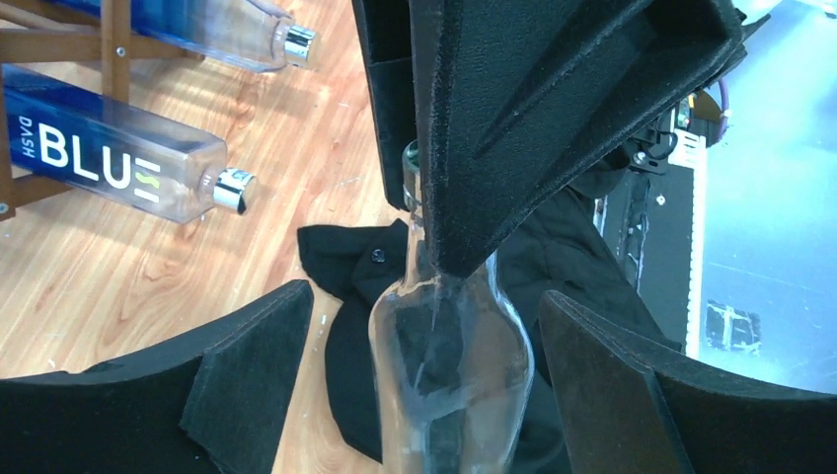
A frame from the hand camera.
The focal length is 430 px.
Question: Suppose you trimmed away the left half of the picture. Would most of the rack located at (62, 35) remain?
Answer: no

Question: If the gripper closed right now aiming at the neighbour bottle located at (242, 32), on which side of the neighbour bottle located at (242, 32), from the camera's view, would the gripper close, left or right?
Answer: right

